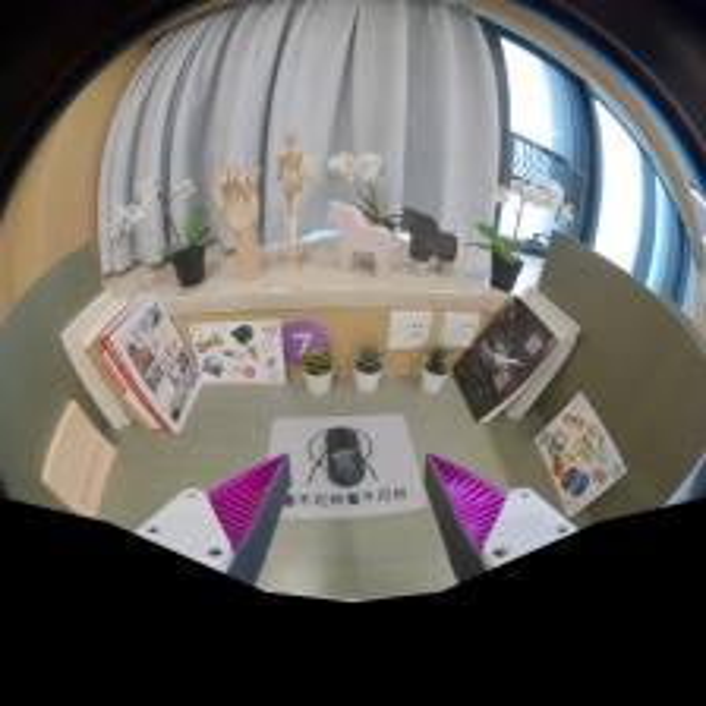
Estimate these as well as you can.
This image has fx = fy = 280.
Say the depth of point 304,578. 382 millimetres.
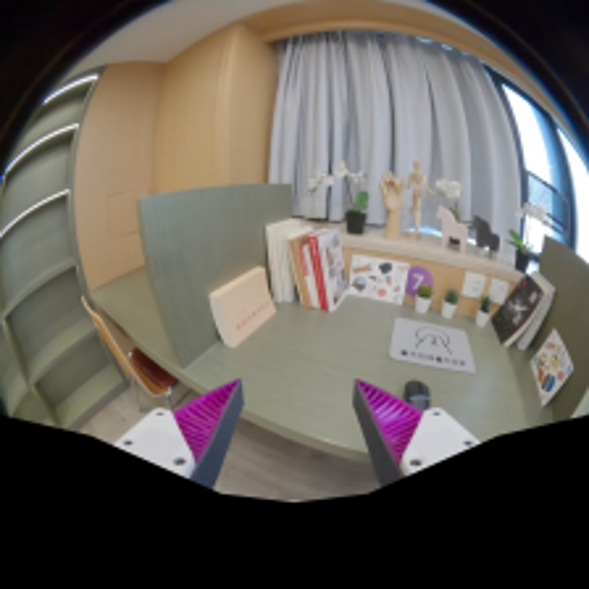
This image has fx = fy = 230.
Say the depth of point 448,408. 356 millimetres.
